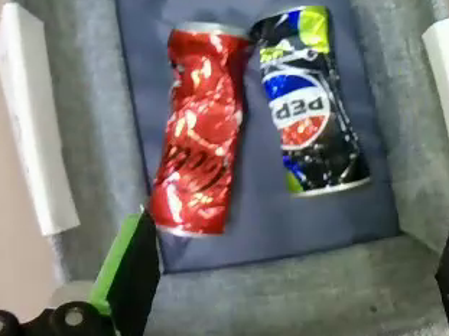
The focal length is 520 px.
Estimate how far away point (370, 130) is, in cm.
33.7
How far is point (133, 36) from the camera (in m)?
0.358
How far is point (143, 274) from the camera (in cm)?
13.2
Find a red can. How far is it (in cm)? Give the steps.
Location: (199, 130)
Edges: (188, 234), (211, 25)
Apparent size = √((211 − 188)² + (234 − 25)²) = 210 px
Real size ≈ 13.4 cm
Depth = focal length × real size / apparent size = 520 × 13.4 / 210 = 33.2 cm
